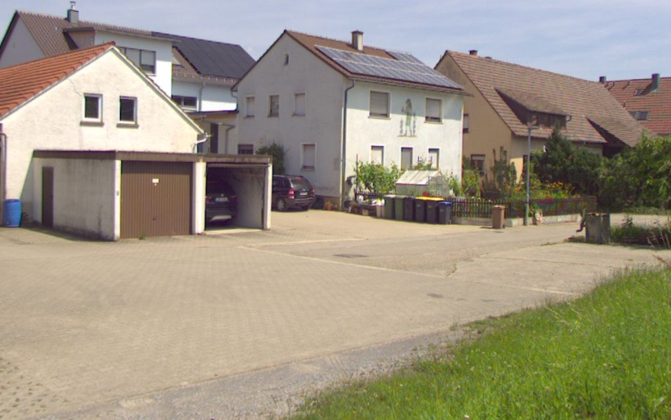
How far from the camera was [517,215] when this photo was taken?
30147 mm

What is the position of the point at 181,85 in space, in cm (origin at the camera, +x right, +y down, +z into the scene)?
(-955, -742, 4140)

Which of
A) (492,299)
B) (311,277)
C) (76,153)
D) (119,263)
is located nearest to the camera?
(492,299)

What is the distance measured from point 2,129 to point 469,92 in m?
27.3

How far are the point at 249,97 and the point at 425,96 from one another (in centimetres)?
1018

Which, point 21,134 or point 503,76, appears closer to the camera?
point 21,134

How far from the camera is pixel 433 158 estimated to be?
40156 mm

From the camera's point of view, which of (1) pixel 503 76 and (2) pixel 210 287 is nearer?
(2) pixel 210 287

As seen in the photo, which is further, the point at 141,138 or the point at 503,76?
the point at 503,76

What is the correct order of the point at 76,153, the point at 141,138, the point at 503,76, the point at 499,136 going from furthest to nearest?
the point at 503,76 → the point at 499,136 → the point at 141,138 → the point at 76,153

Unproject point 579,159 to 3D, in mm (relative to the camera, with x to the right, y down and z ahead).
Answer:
(14408, -2929, 42036)

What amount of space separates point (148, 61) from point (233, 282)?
30.1 meters

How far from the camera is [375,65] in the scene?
1457 inches

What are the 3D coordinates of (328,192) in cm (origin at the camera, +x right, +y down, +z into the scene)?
(-35, -87, 3516)

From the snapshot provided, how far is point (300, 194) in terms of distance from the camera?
33644mm

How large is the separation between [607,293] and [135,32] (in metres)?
33.9

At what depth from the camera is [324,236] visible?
22858mm

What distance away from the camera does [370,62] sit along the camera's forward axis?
3751cm

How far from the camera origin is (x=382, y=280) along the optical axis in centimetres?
1319

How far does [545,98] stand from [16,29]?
122ft

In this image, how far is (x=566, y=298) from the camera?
10.5 m

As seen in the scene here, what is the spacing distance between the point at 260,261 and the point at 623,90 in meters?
71.1

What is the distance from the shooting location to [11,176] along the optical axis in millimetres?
22674
